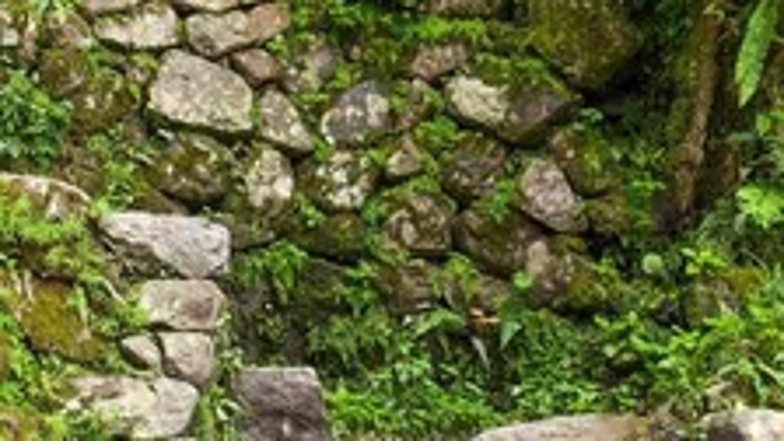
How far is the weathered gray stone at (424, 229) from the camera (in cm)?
557.4
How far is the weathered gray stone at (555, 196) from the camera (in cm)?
557.4
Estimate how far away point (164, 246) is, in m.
4.78
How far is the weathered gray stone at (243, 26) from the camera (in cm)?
565.4
